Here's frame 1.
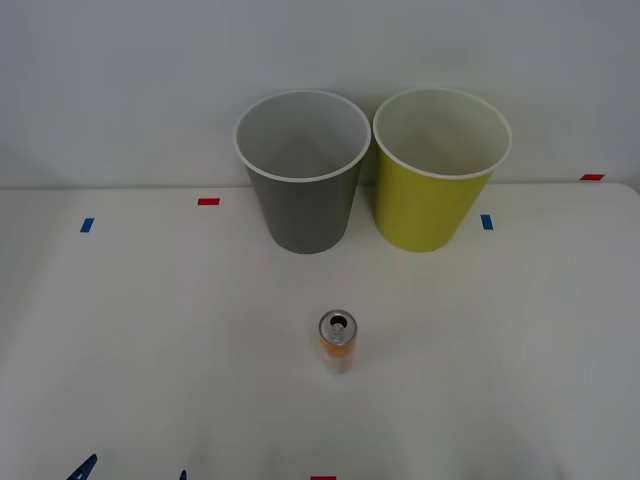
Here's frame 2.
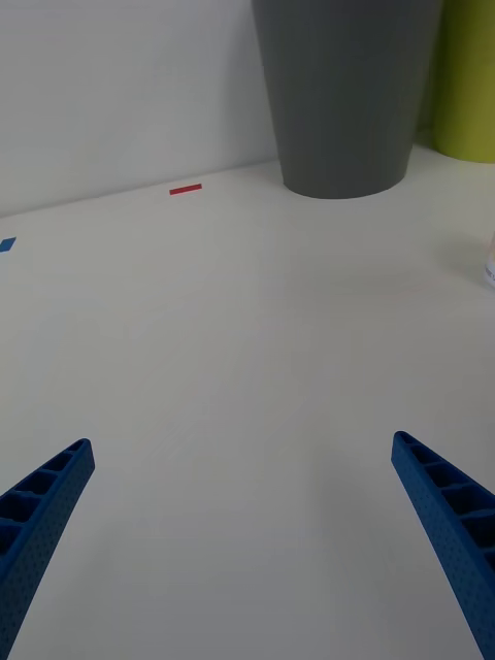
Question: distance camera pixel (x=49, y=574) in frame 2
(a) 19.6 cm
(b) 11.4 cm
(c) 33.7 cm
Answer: (a) 19.6 cm

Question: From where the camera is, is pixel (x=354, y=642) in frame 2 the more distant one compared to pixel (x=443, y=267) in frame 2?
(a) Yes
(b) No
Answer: (b) No

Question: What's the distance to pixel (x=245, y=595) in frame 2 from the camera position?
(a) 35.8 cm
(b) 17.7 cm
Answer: (b) 17.7 cm

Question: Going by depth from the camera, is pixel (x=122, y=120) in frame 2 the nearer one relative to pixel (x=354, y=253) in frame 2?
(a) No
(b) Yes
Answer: (a) No

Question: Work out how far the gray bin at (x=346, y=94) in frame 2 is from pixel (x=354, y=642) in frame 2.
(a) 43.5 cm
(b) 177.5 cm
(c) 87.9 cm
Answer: (a) 43.5 cm

